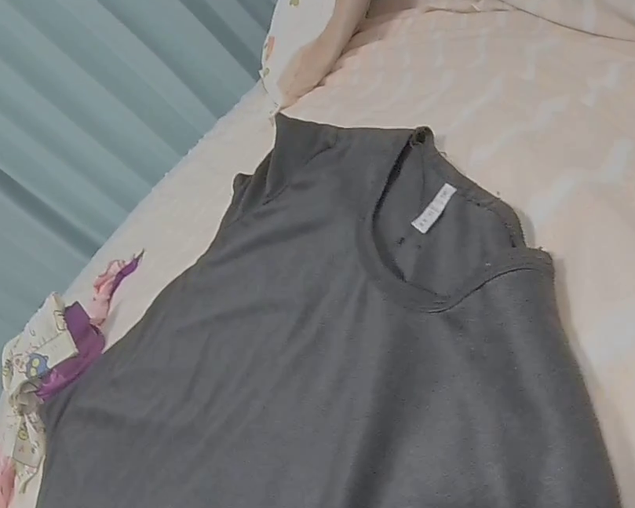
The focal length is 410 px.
Operator: Determine the additional camera distance of the point at (164,10) over the point at (414,259).
Robot: 1230 mm
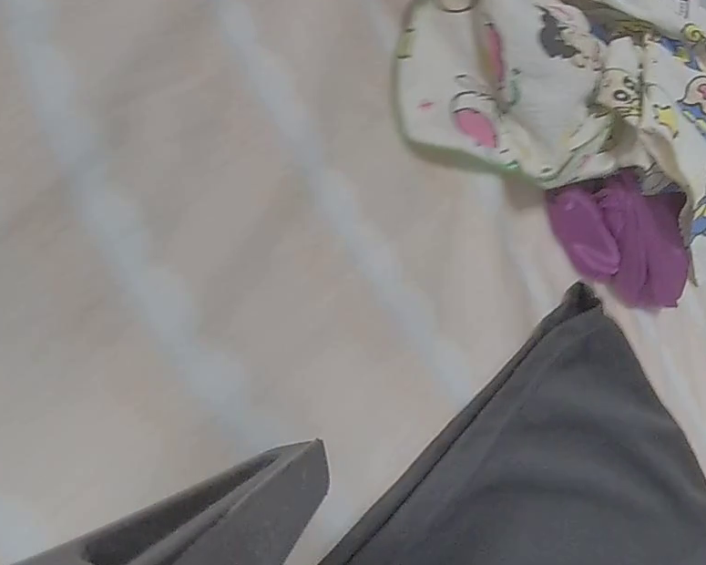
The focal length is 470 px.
Operator: Determine the additional camera distance of the point at (196,414) over the point at (245,485).
Robot: 70 mm
